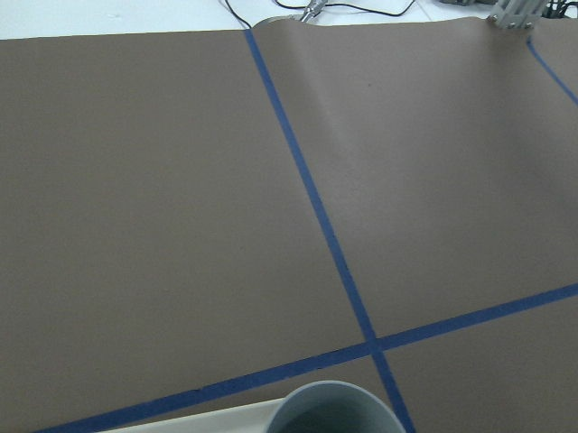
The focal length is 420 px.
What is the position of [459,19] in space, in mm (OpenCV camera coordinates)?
(243, -287, 601)

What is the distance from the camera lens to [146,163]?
1.256 ft

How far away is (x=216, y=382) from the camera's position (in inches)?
11.47

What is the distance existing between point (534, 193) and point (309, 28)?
1.075ft

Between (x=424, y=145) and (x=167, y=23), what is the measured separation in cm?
45.8

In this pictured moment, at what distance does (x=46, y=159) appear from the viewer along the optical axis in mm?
368

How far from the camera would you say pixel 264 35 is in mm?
507

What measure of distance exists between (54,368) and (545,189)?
478 millimetres

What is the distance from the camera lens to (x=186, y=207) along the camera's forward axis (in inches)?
14.35

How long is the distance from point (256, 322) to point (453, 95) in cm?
37.0

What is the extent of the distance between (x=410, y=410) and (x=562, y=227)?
0.255 meters

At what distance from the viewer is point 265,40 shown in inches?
19.79

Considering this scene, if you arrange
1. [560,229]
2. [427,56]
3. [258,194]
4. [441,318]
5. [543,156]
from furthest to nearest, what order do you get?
[427,56], [543,156], [560,229], [258,194], [441,318]

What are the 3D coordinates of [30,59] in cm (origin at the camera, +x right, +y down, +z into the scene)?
(-26.7, -16.5, 43.0)

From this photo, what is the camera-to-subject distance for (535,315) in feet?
1.179

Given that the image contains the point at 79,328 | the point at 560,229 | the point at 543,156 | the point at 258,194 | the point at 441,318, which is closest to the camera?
the point at 79,328

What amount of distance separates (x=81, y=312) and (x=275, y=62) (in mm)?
336

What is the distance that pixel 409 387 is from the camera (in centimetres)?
31.0

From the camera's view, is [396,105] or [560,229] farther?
[396,105]

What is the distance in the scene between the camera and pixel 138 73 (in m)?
0.443

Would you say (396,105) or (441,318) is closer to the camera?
(441,318)

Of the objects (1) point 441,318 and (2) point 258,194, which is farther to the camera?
(2) point 258,194

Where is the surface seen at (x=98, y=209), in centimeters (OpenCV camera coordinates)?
(-15.9, -0.8, 35.0)
